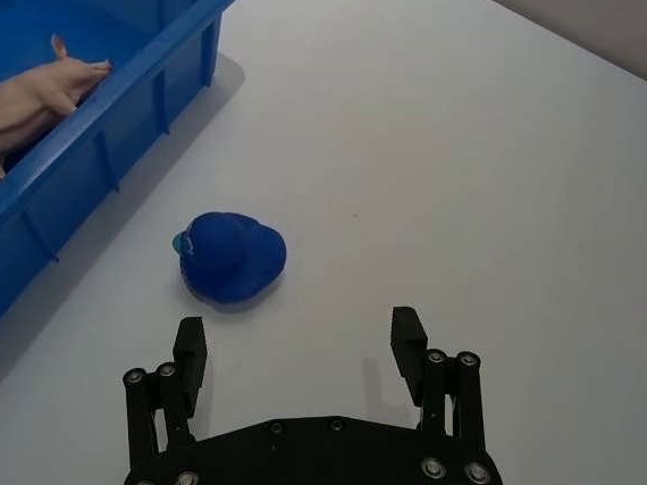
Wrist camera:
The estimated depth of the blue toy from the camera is 7.8 inches.
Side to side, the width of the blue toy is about 2.0 inches.
